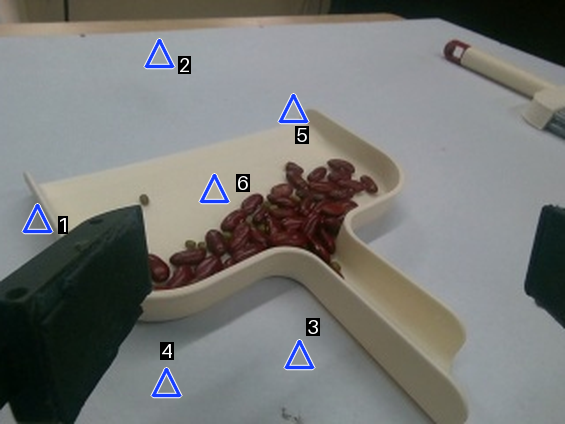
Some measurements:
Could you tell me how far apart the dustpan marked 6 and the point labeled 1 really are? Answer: Roughly 82 millimetres in a straight line.
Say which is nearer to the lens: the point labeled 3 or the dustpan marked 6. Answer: The point labeled 3 sits closer.
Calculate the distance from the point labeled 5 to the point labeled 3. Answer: approx 209 millimetres
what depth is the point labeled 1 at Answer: I'd estimate 176 millimetres.
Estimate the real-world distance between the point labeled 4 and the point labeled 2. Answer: It comes to 301 millimetres.
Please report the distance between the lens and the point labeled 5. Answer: 303 millimetres, roughly.
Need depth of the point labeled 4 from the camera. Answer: About 129 millimetres from the camera.
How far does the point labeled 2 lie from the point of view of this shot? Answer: The depth is 344 millimetres.
